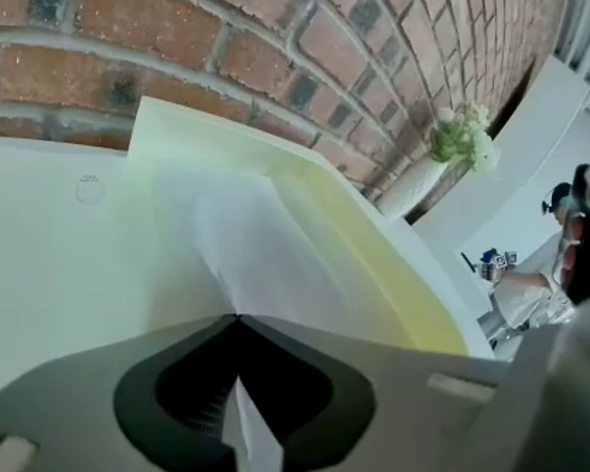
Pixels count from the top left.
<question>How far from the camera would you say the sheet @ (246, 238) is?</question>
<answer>16.2 centimetres, roughly.</answer>
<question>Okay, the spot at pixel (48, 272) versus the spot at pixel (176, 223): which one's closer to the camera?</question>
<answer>The spot at pixel (48, 272) sits closer.</answer>
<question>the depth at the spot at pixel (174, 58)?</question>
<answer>11.6 centimetres.</answer>
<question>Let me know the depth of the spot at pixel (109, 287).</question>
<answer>9.4 centimetres, roughly.</answer>
